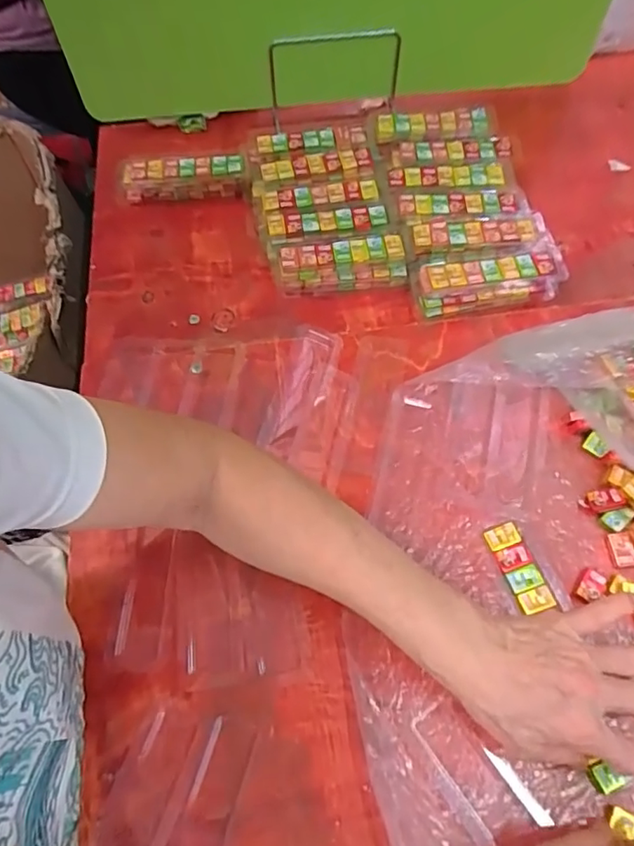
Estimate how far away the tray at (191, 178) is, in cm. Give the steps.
Opposite edges: (120, 181), (246, 175)
Real span ≈ 14.0 cm
Span in pixels = √((246 − 120)² + (181 − 175)²) = 126 px
Focal length ≈ 560 px
Distance = focal length × real span / span in pixels = 560 × 14.0 / 126 = 62.2 cm
